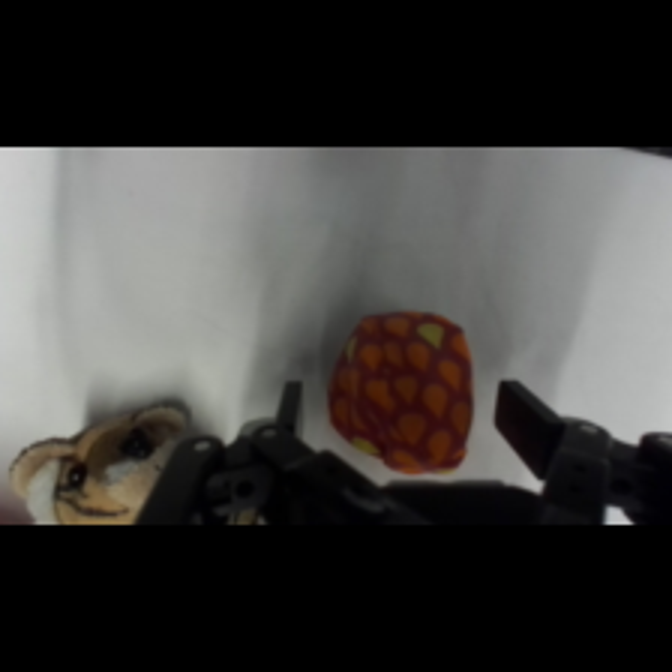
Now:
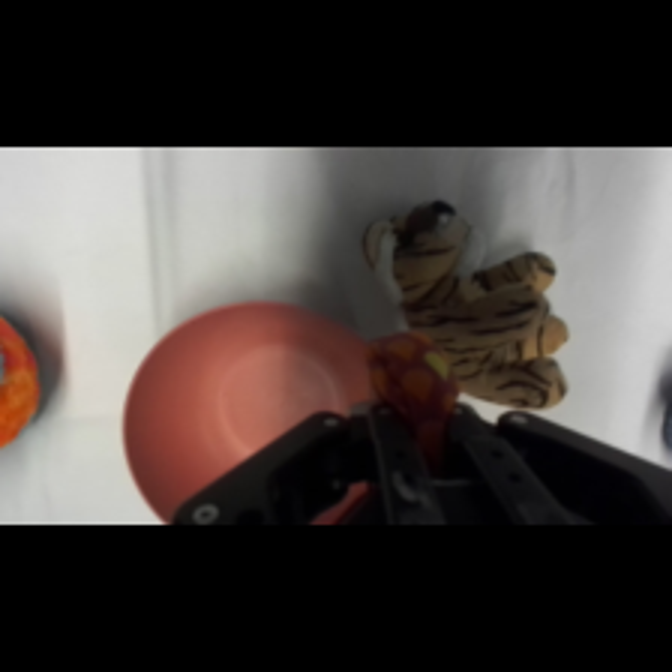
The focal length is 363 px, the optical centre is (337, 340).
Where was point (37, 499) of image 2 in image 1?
out of view
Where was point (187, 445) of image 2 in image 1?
out of view
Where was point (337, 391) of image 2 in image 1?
out of view
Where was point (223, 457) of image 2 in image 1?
out of view
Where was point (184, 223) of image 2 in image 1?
out of view
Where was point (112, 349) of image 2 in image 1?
out of view
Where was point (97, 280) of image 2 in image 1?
out of view
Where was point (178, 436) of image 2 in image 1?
out of view
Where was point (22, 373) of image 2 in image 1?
out of view
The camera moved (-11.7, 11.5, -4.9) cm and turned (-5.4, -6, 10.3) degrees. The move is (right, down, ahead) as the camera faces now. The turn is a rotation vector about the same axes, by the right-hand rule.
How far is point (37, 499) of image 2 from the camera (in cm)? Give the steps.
In image 1: out of view, so can't triangulate
Estimated depth ≈ 30.4 cm
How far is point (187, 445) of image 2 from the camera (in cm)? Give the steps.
In image 1: out of view, so can't triangulate
Estimated depth ≈ 25.9 cm
